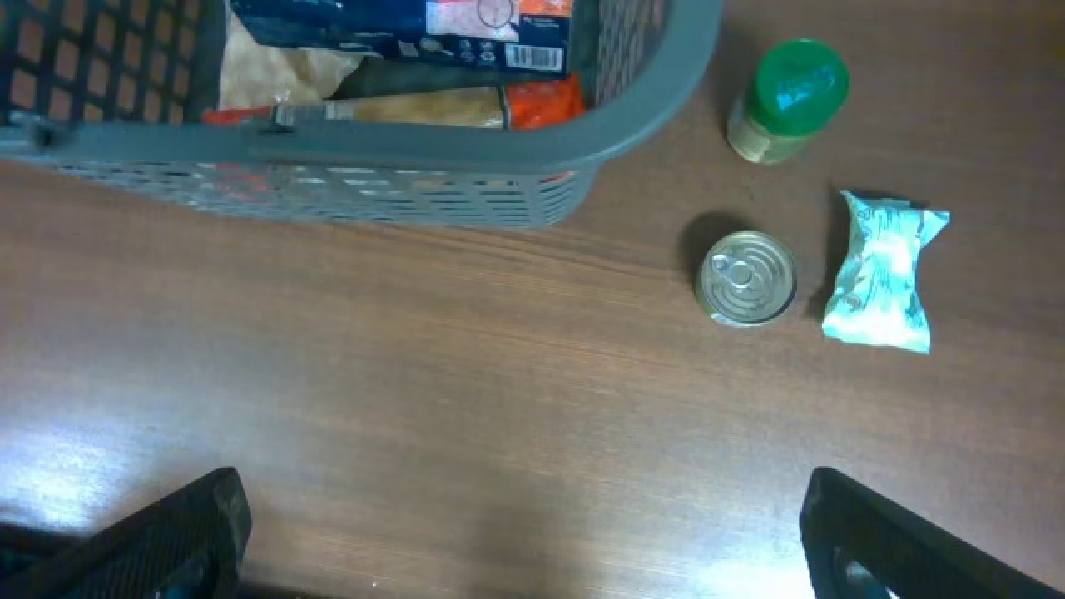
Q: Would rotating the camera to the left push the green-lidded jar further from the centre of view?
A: yes
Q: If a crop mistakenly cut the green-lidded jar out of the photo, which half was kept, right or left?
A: left
